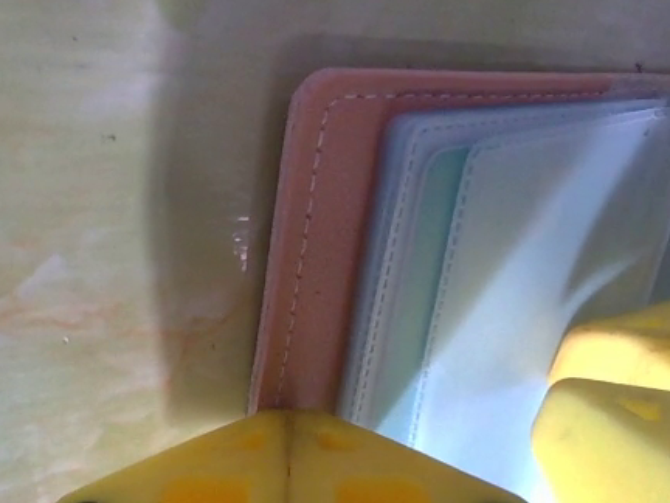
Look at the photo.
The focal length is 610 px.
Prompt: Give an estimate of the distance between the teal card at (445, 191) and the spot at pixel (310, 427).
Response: 3.8 cm.

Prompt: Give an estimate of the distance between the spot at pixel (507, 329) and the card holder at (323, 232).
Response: 4.6 cm.

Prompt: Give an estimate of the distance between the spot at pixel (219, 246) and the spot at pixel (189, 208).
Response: 0.7 cm.

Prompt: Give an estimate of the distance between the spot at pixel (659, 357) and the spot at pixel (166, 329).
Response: 8.7 cm.

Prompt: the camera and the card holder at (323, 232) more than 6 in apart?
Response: No.

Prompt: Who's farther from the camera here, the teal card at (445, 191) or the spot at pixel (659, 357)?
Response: The spot at pixel (659, 357).

